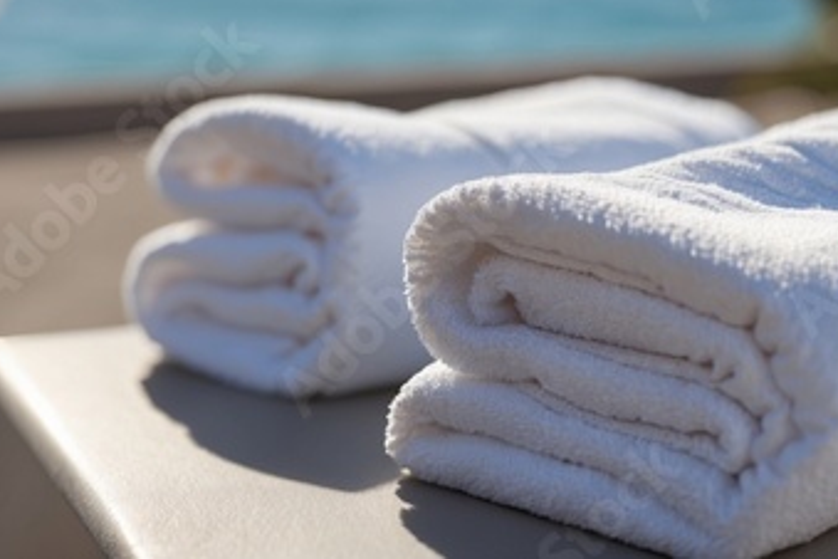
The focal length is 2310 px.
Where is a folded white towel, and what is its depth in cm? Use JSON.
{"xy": [354, 216], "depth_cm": 108.9}
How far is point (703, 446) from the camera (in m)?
0.91
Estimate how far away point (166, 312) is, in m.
1.18
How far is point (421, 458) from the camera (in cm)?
98.3
